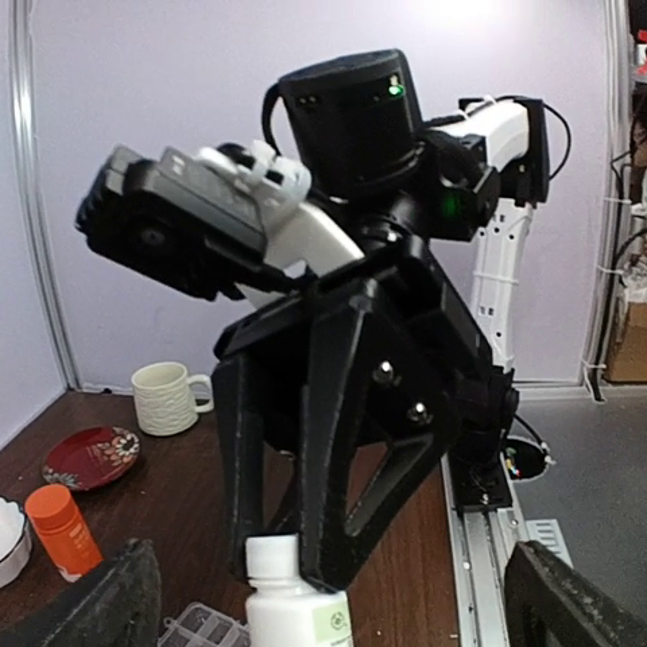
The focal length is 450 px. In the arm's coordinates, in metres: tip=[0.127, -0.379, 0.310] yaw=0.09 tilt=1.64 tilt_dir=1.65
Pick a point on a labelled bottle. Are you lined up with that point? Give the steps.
Labelled bottle: at (54, 515)
Spot straight below the gripper: (339, 630)
Error right in the image ≈ -0.277 m
Error up in the image ≈ 0.203 m
Image right, in the arm's axes = (cos(yaw), sin(yaw)) = (cos(0.09), sin(0.09)) = (0.996, 0.090)
Image up, in the arm's axes = (-sin(yaw), cos(yaw)) = (-0.090, 0.996)
Move = error right × image right + error up × image up = -0.277 × (0.996, 0.090) + 0.203 × (-0.090, 0.996) = (-0.294, 0.177) m
New position = tip + move = (0.127, -0.379) + (-0.294, 0.177) = (-0.167, -0.202) m
Length of the move = √((-0.294)² + 0.177²) = 0.343 m
Lined up (within 0.02 m)? 0.343 ≥ 0.02, so no
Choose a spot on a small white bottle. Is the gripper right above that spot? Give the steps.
Small white bottle: at (287, 612)
Spot straight below the gripper: (339, 630)
Error right in the image ≈ -0.013 m
Error up in the image ≈ 0.003 m
Image right, in the arm's axes = (cos(yaw), sin(yaw)) = (cos(0.09), sin(0.09)) = (0.996, 0.090)
Image up, in the arm's axes = (-sin(yaw), cos(yaw)) = (-0.090, 0.996)
Move = error right × image right + error up × image up = -0.013 × (0.996, 0.090) + 0.003 × (-0.090, 0.996) = (-0.013, 0.002) m
New position = tip + move = (0.127, -0.379) + (-0.013, 0.002) = (0.114, -0.377) m
Length of the move = √((-0.013)² + 0.002²) = 0.013 m
Lined up (within 0.02 m)? 0.013 < 0.02, so yes
